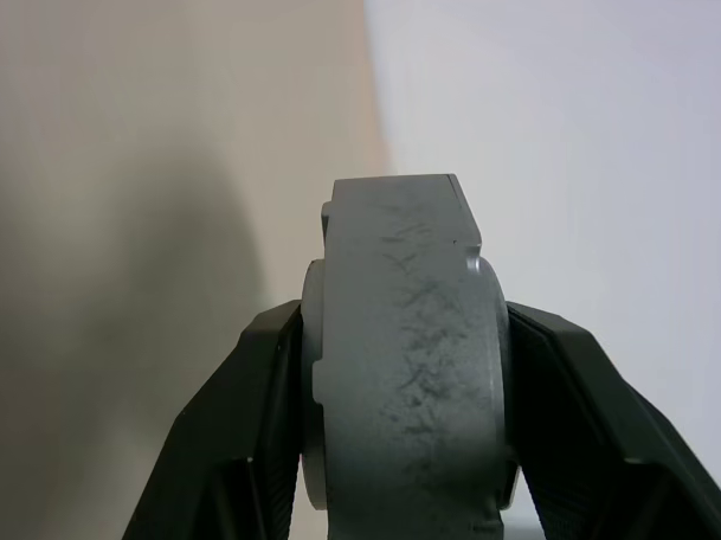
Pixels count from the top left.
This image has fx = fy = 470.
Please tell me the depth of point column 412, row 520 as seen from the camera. Roughly 7.0 centimetres.
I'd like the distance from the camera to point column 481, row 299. Its depth is about 7.5 centimetres.
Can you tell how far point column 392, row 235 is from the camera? It's about 8.7 centimetres away.
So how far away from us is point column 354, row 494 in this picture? Roughly 7.0 centimetres.
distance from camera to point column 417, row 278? Roughly 7.9 centimetres.
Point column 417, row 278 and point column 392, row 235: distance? About 1.2 centimetres, straight-line.
